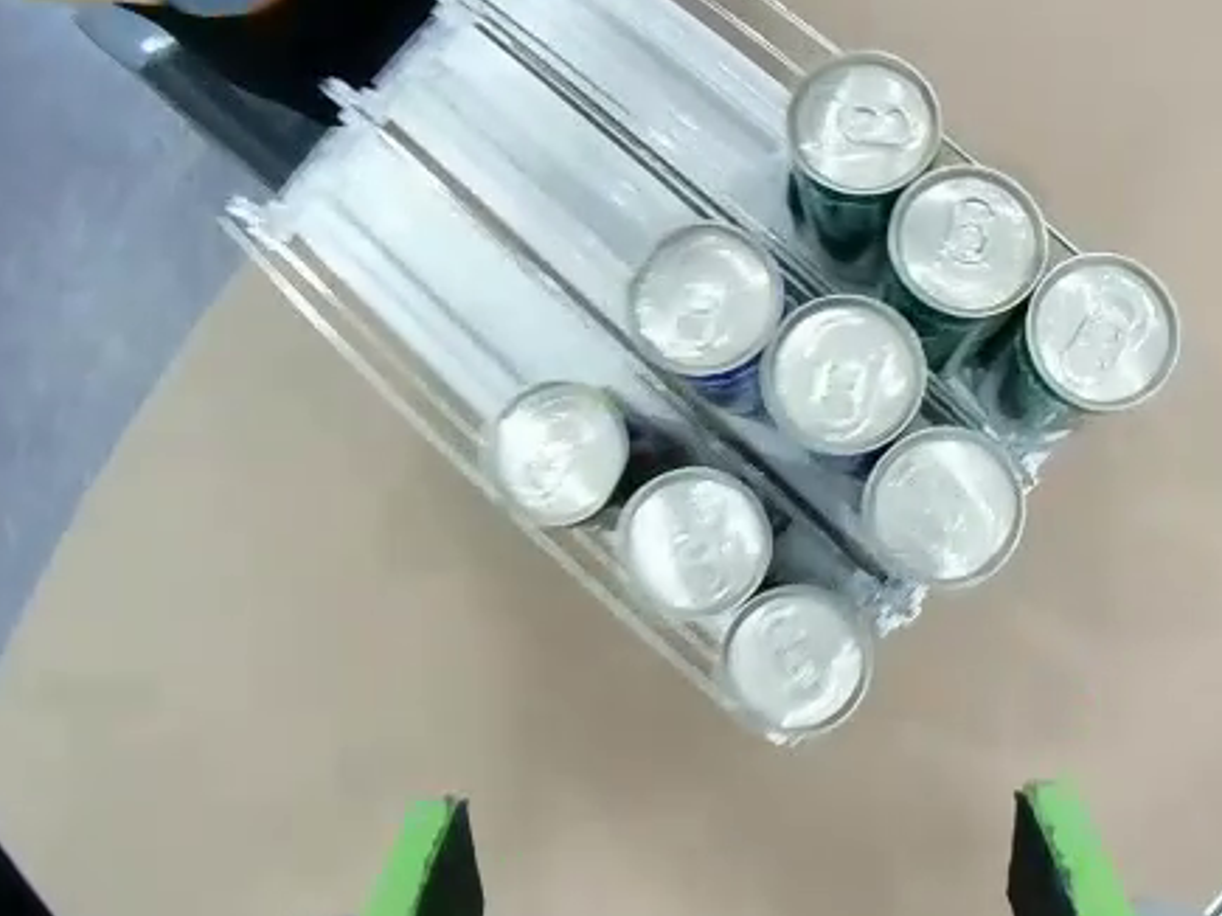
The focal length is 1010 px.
**Question:** How wide does the blue can @ 706,296 measure (mm)?
**Answer:** 49 mm

**Question:** Give me the depth of the blue can @ 706,296. Use mm.
**Answer:** 327 mm

**Question:** Camera-to-green can @ 863,119 range (mm)?
**Answer:** 321 mm

